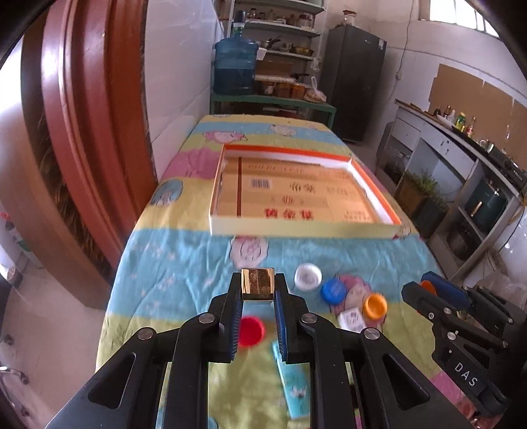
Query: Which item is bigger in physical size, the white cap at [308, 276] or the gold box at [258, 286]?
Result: the white cap
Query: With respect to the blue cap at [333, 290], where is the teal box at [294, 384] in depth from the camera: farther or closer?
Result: closer
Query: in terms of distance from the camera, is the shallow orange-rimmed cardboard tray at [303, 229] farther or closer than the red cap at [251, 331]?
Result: farther
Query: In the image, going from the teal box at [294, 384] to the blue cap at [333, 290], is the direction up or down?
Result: up
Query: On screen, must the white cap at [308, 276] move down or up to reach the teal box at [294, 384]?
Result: down
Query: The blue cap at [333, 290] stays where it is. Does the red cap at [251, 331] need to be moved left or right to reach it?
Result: right
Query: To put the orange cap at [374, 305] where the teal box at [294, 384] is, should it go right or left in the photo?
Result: left
